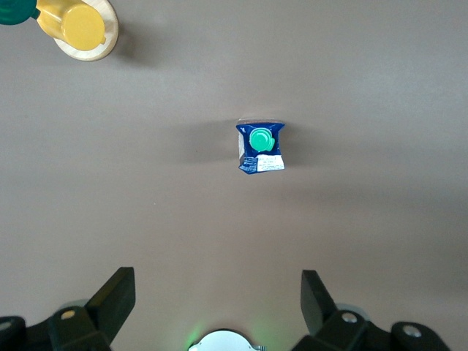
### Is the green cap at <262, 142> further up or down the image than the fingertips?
up

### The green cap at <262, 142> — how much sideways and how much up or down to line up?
right by 5 centimeters; up by 9 centimeters

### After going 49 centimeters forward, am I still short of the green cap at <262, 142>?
no

